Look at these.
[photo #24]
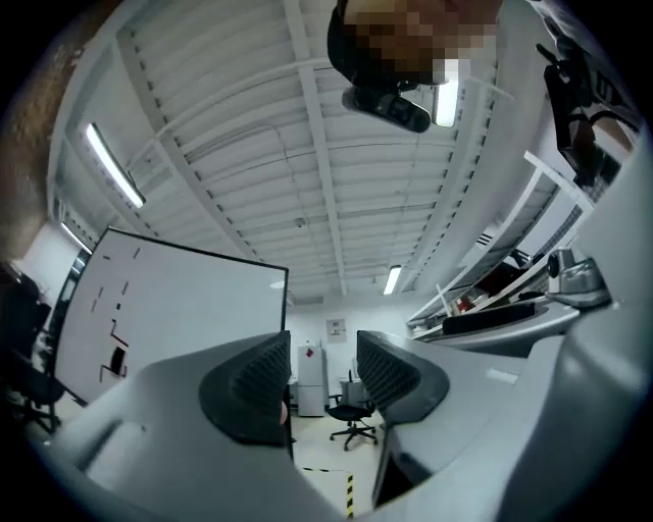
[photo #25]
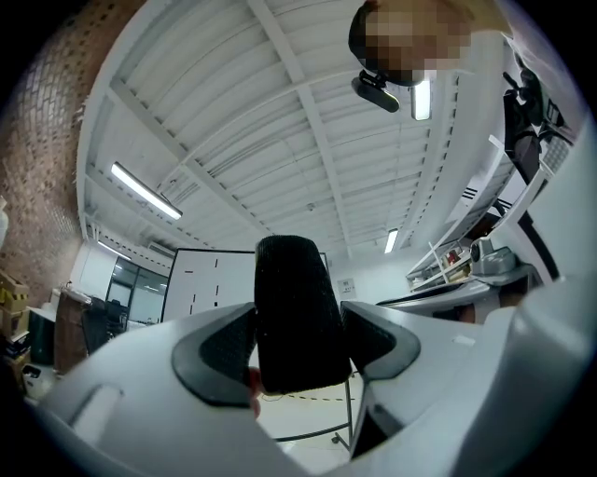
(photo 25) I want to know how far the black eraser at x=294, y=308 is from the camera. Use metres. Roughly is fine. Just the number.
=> 0.1
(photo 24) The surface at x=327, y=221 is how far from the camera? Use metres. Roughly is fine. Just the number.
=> 2.2
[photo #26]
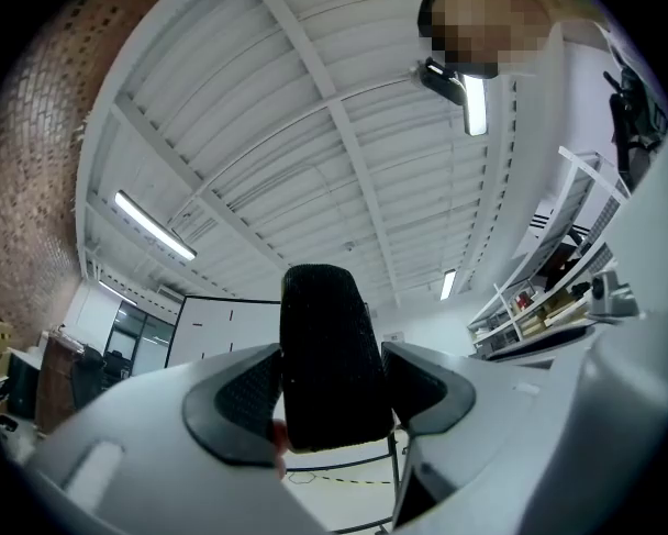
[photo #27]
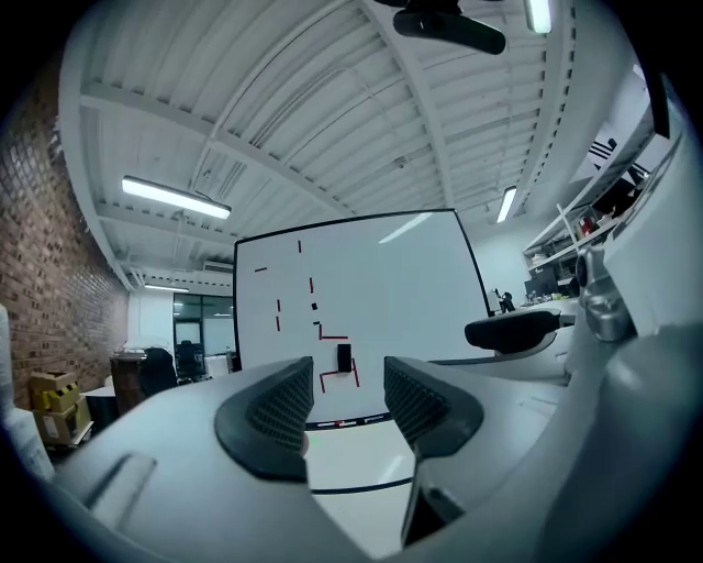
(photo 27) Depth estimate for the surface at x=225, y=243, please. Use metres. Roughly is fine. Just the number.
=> 2.4
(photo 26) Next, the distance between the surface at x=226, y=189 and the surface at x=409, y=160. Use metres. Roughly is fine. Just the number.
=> 1.9
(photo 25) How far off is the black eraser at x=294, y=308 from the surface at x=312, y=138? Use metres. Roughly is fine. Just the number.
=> 1.8
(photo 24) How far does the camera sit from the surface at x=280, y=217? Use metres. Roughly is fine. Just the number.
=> 2.1
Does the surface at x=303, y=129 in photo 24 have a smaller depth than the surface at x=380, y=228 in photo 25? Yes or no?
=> yes
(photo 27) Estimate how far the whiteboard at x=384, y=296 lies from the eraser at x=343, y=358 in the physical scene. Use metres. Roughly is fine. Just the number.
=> 0.3
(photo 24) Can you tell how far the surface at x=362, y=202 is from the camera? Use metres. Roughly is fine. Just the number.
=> 1.9
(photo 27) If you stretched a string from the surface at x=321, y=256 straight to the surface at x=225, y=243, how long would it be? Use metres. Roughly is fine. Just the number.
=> 2.6
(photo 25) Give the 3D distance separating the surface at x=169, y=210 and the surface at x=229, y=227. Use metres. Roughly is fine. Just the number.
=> 1.3
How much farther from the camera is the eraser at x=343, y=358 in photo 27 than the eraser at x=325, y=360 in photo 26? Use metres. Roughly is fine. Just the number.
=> 0.5
